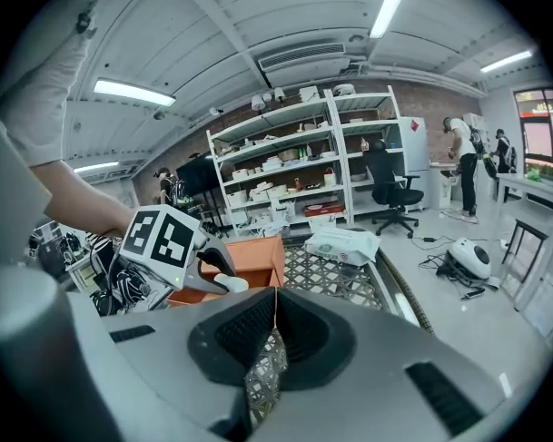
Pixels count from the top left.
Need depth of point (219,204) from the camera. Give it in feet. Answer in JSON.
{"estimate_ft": 10.1}
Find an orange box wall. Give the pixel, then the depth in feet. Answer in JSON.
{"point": [259, 260], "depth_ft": 1.0}
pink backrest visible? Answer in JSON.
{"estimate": false}
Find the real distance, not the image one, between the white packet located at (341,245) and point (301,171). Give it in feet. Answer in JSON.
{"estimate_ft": 7.7}
